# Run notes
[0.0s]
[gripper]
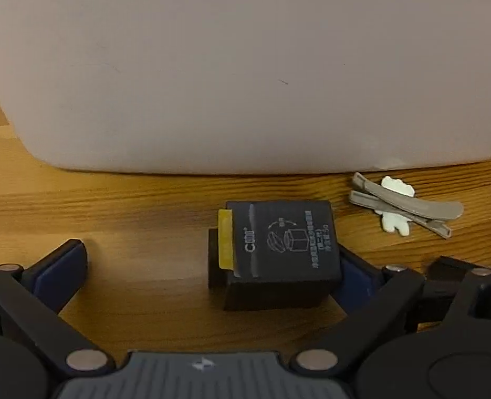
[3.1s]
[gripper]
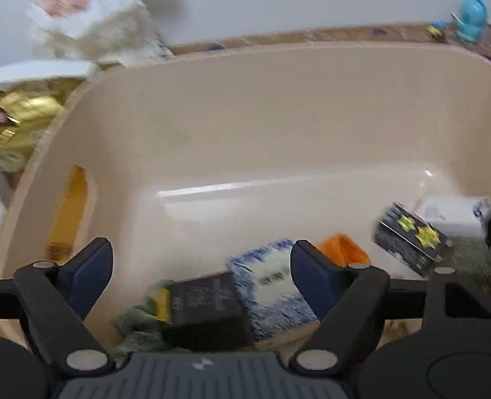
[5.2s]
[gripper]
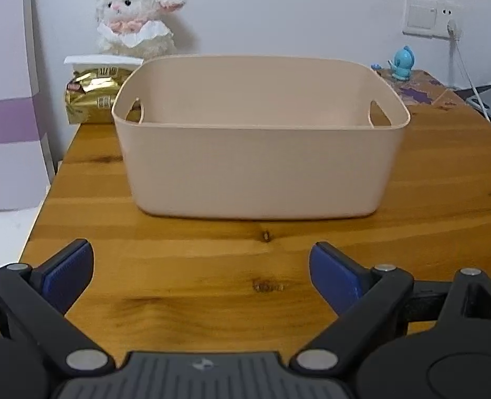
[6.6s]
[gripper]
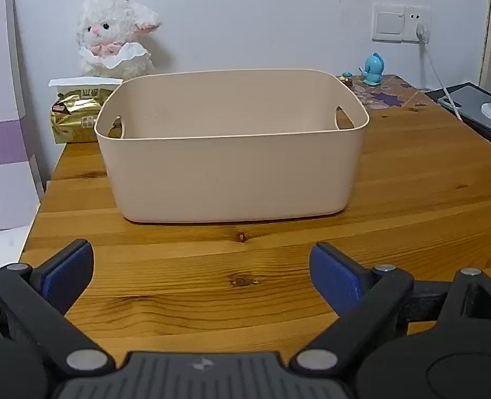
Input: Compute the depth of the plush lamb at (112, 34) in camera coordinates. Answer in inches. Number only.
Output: 24.8
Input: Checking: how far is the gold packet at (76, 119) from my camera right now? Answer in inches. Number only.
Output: 23.4
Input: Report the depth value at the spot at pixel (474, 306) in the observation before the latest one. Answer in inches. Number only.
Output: 3.5
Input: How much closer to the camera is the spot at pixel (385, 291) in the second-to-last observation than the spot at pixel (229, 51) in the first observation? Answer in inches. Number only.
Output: 0.8
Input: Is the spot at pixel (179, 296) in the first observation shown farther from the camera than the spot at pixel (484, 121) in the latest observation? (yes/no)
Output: No
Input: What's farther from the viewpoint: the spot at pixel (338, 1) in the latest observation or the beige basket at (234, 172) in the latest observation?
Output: spot at pixel (338, 1) in the latest observation
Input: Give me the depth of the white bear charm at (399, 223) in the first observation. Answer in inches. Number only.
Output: 7.0
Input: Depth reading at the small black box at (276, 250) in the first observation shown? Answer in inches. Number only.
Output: 5.1
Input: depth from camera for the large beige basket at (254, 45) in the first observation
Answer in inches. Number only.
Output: 4.3
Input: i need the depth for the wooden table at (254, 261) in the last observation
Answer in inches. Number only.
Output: 16.0
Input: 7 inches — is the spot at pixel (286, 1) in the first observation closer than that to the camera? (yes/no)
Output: Yes
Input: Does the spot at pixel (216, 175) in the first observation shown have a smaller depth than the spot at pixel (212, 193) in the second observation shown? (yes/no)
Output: Yes
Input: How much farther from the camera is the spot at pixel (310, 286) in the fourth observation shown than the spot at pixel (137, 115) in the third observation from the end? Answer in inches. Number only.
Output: 4.1
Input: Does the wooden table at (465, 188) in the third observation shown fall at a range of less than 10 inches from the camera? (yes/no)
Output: No
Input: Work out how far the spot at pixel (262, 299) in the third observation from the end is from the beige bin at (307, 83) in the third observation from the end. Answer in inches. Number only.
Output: 6.0
